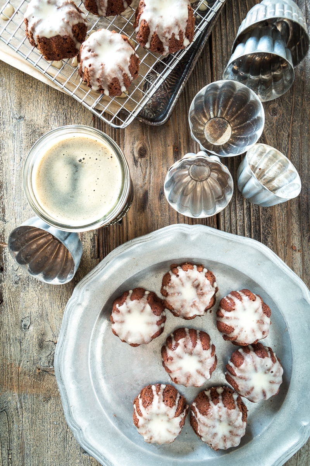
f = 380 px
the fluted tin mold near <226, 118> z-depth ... 13.5 inches
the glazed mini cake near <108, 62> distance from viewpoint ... 11.4 inches
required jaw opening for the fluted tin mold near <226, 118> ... 2.6 inches
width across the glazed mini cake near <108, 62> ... 2.0 inches
